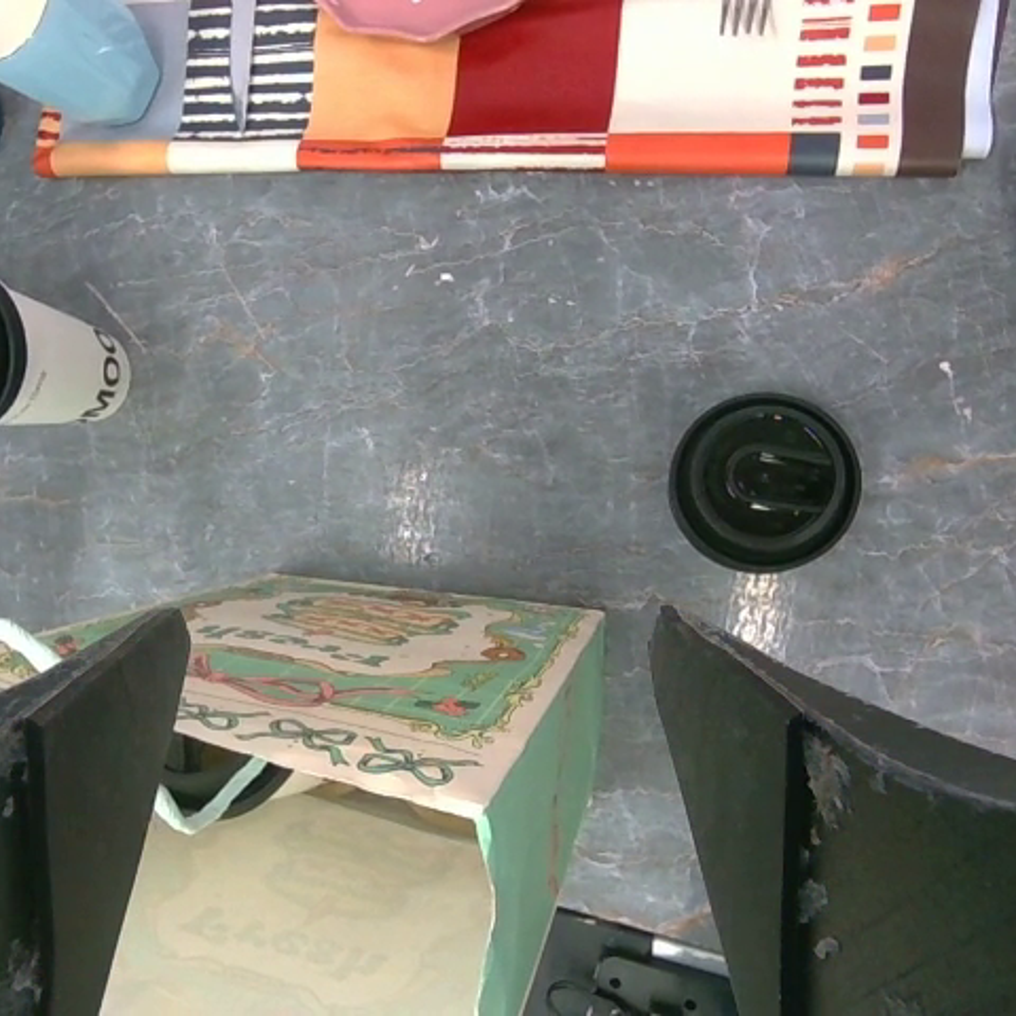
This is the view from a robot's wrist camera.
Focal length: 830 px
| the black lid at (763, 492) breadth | 89mm |
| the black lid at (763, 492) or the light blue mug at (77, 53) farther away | the light blue mug |
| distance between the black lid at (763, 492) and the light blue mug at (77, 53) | 444mm |
